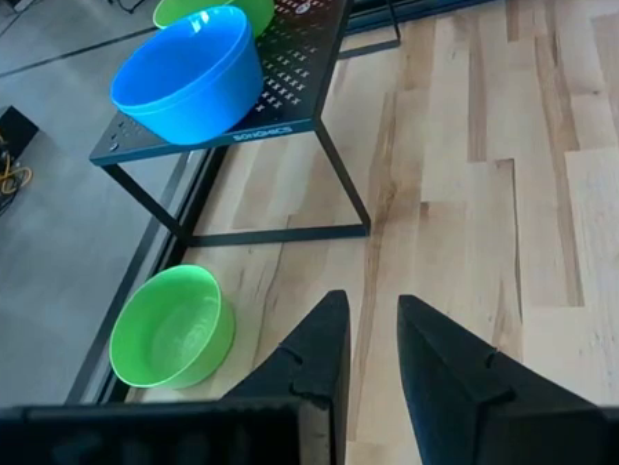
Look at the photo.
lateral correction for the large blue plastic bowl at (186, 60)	Left.
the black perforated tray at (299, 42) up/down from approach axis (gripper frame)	Up: 8.0 cm.
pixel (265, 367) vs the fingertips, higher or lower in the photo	Lower.
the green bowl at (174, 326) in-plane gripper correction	Left: 17.6 cm, down: 18.7 cm.
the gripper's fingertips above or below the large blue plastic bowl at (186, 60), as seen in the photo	Below.
